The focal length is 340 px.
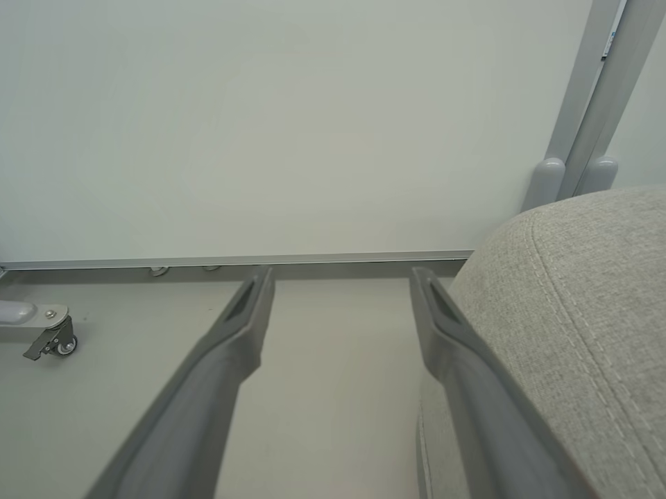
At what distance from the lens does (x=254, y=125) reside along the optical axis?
0.433m

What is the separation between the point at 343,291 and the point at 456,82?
0.362 metres

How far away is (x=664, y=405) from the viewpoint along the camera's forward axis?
0.112 m

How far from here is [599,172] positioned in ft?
1.444

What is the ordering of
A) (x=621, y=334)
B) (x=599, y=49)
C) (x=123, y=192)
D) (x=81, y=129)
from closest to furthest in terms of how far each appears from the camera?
(x=621, y=334) → (x=599, y=49) → (x=81, y=129) → (x=123, y=192)

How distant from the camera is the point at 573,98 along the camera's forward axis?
1.303 feet

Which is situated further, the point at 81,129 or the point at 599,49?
the point at 81,129

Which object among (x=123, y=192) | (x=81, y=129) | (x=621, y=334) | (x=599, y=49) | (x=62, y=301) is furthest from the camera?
(x=62, y=301)

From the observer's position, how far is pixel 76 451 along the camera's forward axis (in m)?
0.426

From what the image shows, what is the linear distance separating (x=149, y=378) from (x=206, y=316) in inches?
5.05

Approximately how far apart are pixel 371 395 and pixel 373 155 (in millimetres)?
322

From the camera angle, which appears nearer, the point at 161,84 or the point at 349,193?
the point at 161,84

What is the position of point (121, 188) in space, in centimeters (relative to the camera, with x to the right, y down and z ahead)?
(-31.8, -9.2, 50.0)

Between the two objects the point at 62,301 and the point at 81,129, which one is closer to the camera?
the point at 81,129

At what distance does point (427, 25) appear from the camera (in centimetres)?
35.6

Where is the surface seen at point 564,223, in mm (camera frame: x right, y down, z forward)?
(134, -15, 196)

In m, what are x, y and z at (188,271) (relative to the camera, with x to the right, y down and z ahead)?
(-0.290, 0.045, 0.677)

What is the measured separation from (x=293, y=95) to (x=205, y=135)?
5.18 inches

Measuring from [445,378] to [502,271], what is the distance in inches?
5.61

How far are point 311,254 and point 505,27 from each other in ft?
1.290

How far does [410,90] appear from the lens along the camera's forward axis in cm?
39.9

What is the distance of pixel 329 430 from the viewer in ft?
1.397

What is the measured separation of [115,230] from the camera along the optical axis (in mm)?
552
